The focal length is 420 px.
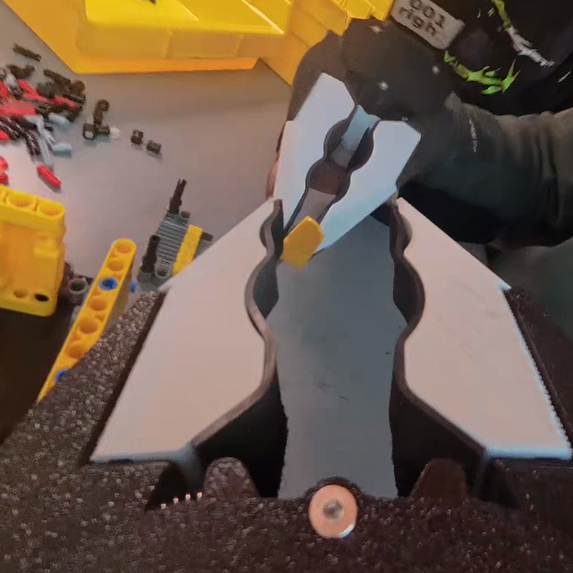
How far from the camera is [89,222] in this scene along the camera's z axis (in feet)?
0.81

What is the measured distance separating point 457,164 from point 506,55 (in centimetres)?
79.1

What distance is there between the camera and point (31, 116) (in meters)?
0.27

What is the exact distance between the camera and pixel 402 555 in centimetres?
5.0

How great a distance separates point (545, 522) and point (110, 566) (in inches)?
2.10

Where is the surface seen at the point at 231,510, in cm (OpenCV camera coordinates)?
(-0.6, 2.7, 5.7)

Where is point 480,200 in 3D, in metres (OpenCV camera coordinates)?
(0.184, -0.083, 0.363)

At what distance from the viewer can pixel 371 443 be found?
227 millimetres

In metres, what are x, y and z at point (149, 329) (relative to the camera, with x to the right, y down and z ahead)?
(-0.026, 0.008, 0.090)

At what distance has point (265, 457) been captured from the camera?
0.655 ft

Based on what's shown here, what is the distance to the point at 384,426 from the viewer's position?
235 mm

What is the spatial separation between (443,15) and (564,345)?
0.21m

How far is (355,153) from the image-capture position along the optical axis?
9.89 inches

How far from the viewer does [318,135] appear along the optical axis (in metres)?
0.21

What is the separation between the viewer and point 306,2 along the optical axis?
15.01 inches
